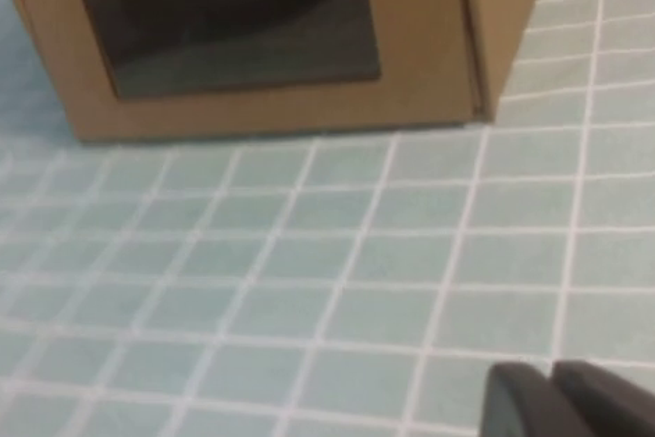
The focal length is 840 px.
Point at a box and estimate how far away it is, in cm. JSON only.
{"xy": [320, 25], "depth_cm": 44.6}
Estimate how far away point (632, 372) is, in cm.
30.4
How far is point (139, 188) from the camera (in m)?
0.514
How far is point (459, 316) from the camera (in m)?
0.350
